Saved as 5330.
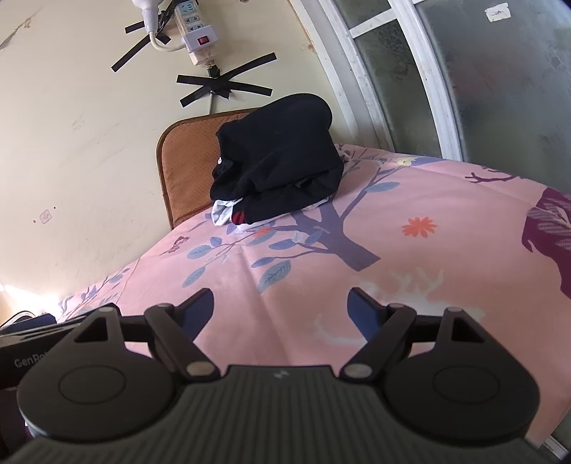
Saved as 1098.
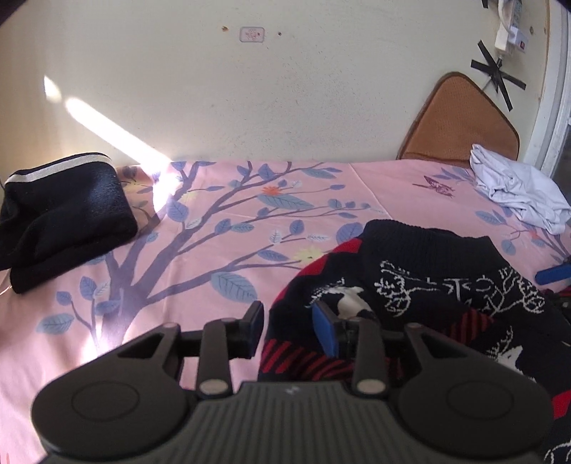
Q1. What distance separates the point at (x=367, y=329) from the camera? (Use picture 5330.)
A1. 10.2 cm

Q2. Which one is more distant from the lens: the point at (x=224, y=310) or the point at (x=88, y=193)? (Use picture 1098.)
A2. the point at (x=88, y=193)

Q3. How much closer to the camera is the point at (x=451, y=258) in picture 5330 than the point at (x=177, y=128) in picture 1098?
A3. 18.6 cm

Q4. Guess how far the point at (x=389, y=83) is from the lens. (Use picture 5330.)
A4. 46.6 cm

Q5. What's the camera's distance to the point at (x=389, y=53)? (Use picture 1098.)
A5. 33.0 cm

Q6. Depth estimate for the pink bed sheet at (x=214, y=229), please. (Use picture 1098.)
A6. 27.6 cm

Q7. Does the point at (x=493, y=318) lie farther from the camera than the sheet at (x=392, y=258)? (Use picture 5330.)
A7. no

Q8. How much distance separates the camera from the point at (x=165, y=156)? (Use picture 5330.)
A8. 50.1 cm

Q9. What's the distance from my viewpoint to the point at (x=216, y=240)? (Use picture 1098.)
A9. 26.1 cm

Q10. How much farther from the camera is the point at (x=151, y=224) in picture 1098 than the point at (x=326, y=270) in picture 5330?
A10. 5.1 cm

